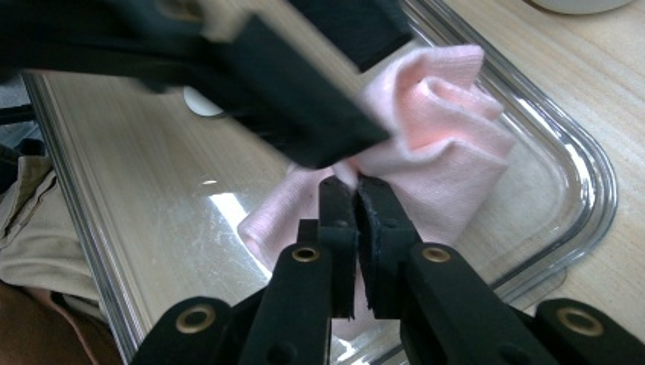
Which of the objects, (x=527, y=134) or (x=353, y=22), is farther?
(x=527, y=134)

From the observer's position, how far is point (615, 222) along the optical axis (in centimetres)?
11.2

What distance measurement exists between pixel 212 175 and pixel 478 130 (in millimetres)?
122

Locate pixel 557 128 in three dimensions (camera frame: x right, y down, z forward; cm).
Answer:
(8.8, -2.0, 12.2)

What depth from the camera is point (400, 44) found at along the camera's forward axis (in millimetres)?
97

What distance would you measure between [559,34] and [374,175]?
10.3 cm

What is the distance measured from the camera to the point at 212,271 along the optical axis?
15.0cm

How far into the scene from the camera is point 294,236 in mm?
96

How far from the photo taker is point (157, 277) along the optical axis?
0.517ft

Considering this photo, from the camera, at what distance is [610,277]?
0.358 feet

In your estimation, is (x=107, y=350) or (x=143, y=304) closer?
(x=143, y=304)

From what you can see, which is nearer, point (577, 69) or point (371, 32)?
point (371, 32)

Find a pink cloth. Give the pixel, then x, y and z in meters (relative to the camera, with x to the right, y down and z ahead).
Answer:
(425,143), at (0.026, -0.010, 0.082)

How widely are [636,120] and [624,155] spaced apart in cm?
1.4

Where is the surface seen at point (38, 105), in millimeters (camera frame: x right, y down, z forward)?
(-180, -49, 208)

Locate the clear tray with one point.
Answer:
(584, 175)

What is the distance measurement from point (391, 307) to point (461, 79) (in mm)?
56

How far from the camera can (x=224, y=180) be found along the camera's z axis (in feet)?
0.520

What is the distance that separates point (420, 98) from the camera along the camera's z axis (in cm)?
7.5
